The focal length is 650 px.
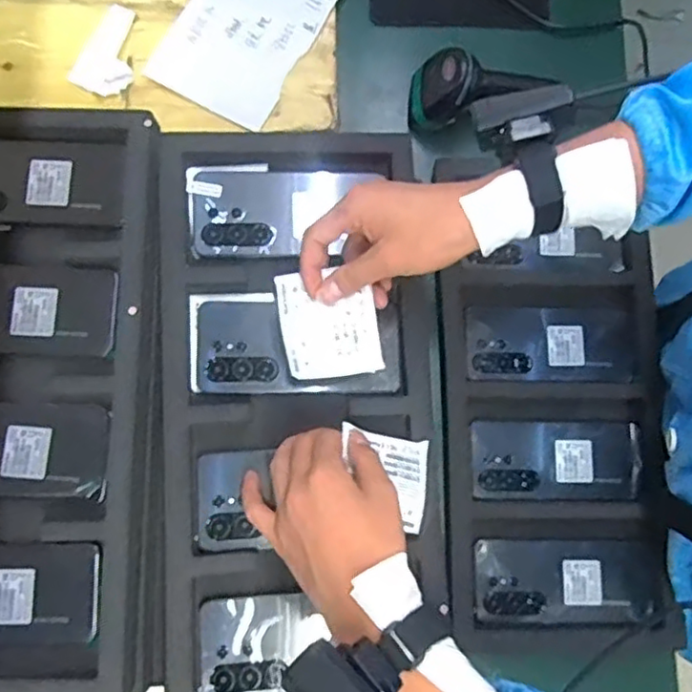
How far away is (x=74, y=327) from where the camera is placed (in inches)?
21.71

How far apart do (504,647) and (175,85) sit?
26.28 inches

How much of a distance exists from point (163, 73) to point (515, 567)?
2.084 feet

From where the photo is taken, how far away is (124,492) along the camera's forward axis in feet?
1.725

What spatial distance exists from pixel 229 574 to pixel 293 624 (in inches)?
2.50

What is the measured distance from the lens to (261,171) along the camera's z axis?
58.0cm

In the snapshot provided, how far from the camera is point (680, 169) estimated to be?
410mm

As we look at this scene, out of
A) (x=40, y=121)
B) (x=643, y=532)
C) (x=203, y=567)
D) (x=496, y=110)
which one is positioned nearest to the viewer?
(x=496, y=110)

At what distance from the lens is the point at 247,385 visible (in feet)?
1.773

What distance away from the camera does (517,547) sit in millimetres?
635

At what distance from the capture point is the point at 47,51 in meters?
0.727

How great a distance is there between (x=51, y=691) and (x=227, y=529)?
0.174 meters

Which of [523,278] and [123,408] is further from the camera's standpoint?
[523,278]

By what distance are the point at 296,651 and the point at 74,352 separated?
0.300 meters

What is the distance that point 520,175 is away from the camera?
0.444 meters

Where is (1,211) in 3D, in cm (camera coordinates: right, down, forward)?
(-29.9, -11.7, 56.9)

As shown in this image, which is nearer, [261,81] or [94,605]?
[94,605]

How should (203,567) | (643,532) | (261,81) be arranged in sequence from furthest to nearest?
(261,81)
(643,532)
(203,567)

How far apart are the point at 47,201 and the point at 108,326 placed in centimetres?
12.7

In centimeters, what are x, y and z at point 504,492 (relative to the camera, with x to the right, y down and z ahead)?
(15.5, 14.3, 64.1)

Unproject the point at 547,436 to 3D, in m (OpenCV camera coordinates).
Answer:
(0.201, 0.090, 0.652)

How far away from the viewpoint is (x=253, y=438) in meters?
0.542
